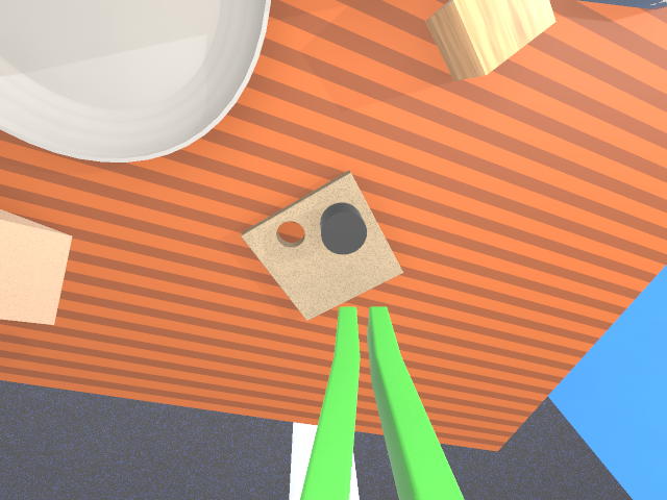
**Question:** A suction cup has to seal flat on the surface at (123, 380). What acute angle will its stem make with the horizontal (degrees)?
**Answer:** 90 deg

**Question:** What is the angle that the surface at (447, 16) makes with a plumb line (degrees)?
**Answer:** 0 deg

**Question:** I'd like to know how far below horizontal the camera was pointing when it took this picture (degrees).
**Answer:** 64 deg

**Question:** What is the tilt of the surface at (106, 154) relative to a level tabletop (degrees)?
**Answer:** 46 deg

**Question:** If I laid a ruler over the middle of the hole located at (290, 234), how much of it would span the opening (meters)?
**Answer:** 0.02 m

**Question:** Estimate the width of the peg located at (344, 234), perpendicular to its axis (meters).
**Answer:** 0.03 m

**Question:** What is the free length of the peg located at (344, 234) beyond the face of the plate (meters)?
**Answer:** 0.02 m

